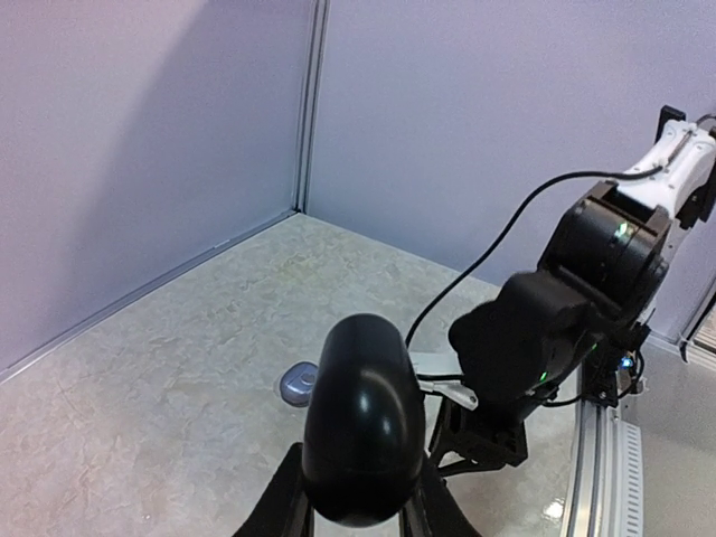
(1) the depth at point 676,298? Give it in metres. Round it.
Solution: 0.63 metres
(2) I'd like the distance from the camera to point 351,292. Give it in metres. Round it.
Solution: 0.69 metres
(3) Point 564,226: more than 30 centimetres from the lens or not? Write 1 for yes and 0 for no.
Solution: 0
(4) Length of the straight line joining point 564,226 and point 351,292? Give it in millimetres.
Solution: 481 millimetres
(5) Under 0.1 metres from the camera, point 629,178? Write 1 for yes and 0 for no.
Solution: 0
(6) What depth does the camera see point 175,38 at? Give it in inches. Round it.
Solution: 19 inches
